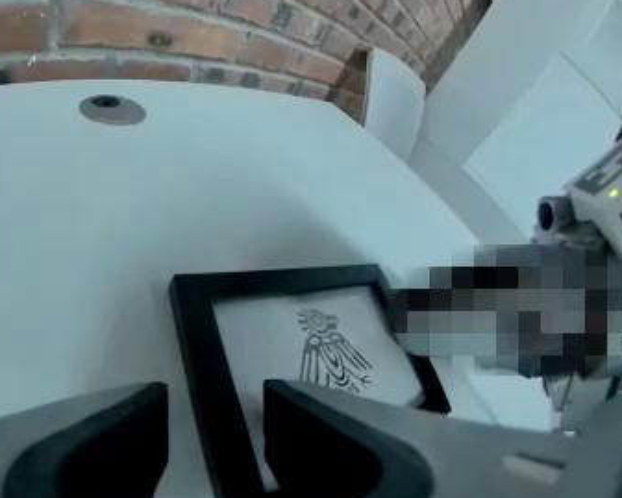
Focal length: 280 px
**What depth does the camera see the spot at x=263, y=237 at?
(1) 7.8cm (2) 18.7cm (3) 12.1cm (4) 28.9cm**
(2)

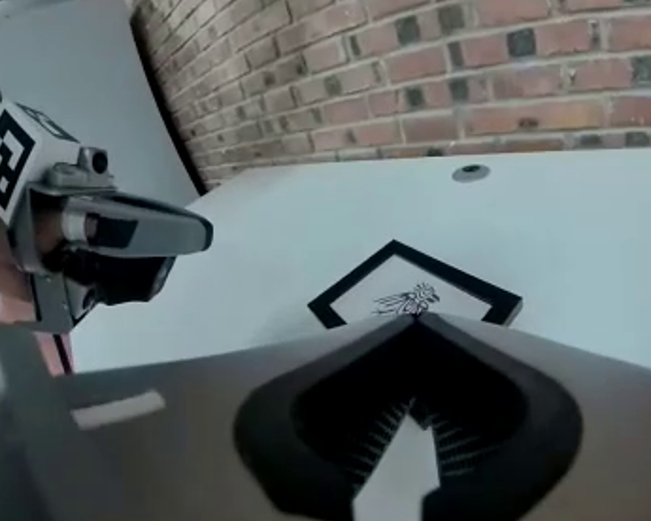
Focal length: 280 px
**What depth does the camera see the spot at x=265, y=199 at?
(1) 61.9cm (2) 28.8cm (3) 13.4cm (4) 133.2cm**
(1)

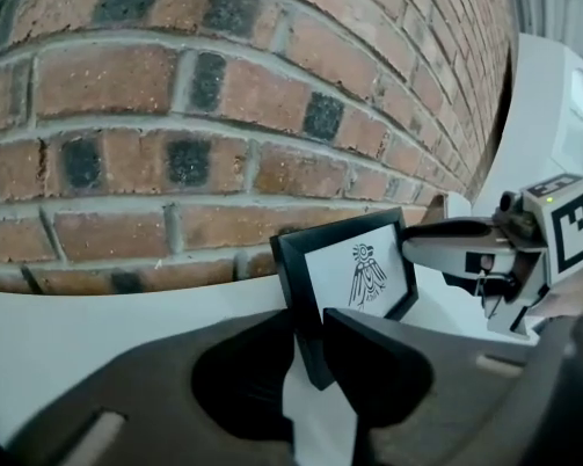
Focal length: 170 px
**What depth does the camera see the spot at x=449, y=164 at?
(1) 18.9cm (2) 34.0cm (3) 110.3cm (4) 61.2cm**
(2)

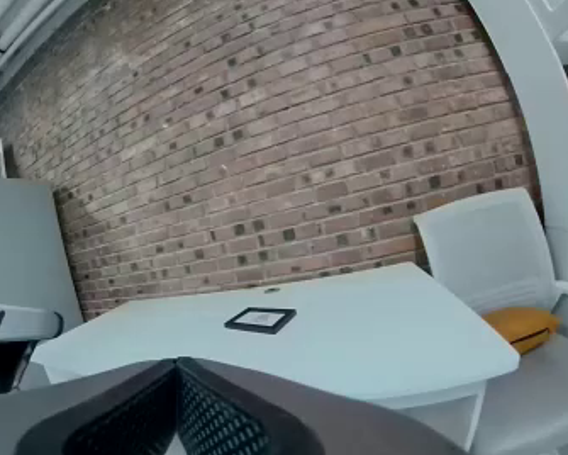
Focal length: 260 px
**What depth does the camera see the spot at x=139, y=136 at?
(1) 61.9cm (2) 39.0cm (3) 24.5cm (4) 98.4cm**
(4)

